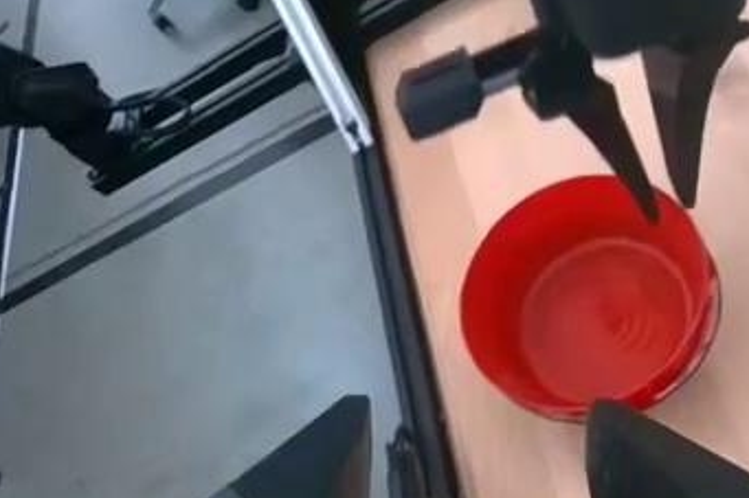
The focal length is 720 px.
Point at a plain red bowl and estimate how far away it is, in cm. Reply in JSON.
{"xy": [591, 301], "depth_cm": 38.4}
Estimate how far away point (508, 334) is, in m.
0.385
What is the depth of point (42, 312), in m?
2.300
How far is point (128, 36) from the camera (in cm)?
257.5
